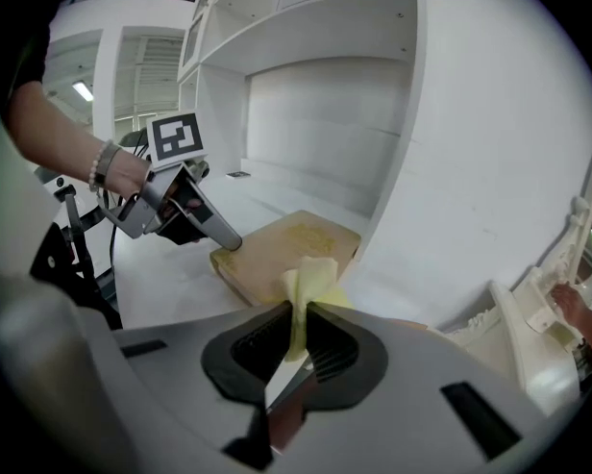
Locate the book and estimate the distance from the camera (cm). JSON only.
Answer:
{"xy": [286, 244], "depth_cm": 23.0}

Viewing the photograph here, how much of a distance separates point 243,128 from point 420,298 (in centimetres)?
93.2

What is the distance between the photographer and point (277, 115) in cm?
49.9

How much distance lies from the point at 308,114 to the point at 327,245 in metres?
0.496

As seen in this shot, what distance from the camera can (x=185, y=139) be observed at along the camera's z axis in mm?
118

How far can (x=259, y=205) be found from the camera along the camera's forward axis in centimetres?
43.1

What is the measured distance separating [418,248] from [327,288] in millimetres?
228

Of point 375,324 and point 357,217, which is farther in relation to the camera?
point 357,217

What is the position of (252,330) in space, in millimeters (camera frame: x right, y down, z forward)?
(-23, 48, 66)

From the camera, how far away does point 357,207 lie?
0.451 m

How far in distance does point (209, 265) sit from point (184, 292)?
0.201 feet

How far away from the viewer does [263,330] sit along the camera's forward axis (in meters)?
0.071

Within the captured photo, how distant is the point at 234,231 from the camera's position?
184 millimetres

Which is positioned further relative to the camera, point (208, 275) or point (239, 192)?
point (239, 192)

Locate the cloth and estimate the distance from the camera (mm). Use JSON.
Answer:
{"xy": [309, 281], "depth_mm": 109}

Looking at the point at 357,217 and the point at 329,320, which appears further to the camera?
the point at 357,217

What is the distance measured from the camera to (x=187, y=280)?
0.190 m

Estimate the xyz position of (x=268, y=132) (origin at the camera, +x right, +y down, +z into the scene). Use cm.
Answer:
(-12.5, -47.0, 56.0)

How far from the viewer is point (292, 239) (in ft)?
0.795
